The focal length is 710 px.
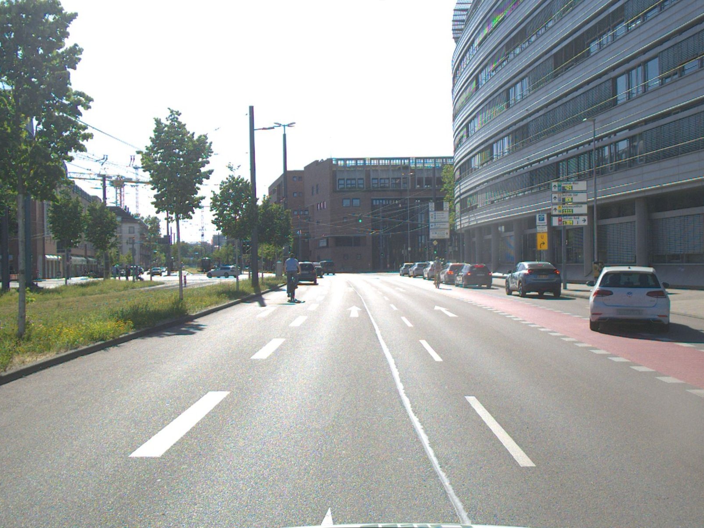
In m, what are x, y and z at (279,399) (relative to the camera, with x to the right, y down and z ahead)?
(-0.83, 1.47, 8.12)

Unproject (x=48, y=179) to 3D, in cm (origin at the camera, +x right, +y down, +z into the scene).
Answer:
(-522, -139, 1244)

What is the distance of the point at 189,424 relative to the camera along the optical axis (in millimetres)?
6881

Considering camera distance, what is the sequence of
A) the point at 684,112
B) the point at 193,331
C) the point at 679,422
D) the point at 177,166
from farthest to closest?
1. the point at 684,112
2. the point at 177,166
3. the point at 193,331
4. the point at 679,422

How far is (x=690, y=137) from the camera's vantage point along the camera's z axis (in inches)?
1204

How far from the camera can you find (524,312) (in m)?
20.8

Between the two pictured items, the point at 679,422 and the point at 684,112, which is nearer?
the point at 679,422

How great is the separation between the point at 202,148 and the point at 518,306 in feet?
38.2

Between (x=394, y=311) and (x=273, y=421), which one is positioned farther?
(x=394, y=311)

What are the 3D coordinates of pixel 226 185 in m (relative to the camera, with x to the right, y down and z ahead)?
(-6.16, -3.70, 35.26)

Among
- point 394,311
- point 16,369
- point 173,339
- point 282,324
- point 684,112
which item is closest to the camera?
point 16,369

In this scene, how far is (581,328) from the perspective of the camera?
52.8 ft

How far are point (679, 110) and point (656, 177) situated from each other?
3.15 metres

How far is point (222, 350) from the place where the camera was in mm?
12745

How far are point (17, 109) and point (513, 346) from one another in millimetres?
9686

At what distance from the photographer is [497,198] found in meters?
56.6

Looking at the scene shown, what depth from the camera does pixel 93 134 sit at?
1298 cm

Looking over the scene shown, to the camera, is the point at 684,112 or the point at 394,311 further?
the point at 684,112

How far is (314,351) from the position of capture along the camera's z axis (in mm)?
12434

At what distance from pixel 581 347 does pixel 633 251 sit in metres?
27.2

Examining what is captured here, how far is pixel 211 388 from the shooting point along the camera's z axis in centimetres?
892

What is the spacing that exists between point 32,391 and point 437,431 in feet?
16.5

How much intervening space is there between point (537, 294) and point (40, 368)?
24391mm
